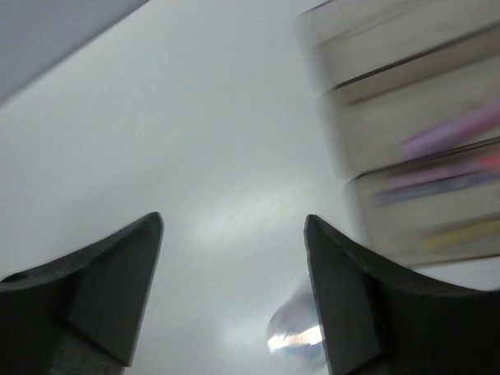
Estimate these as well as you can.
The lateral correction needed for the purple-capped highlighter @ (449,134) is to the right.
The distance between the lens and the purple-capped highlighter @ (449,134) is 27 centimeters.
